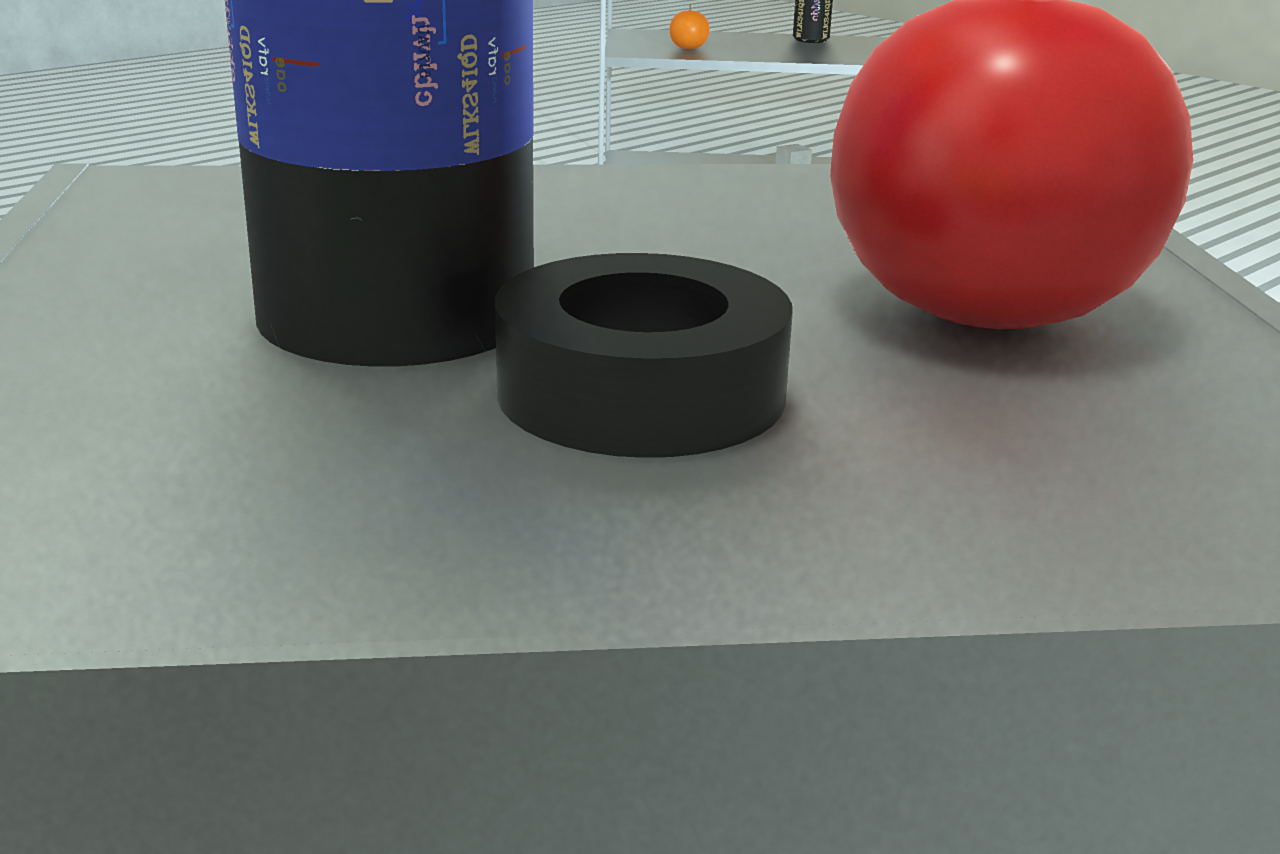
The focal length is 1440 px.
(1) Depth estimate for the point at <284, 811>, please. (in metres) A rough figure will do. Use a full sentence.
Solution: The camera's distance to the point at <284, 811> comes out to 0.21 m.
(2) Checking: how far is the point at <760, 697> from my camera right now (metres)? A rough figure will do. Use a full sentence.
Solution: In this image, the depth of the point at <760, 697> is roughly 0.21 m.
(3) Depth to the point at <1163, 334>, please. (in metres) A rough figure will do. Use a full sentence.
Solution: From the lens, the point at <1163, 334> is about 0.31 m away.
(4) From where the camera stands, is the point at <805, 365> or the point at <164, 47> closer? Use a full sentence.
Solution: In this photo, of the point at <805, 365> and the point at <164, 47>, the one closer to the camera is the point at <805, 365>.
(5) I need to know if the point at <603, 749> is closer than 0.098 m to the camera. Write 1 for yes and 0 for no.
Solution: 0
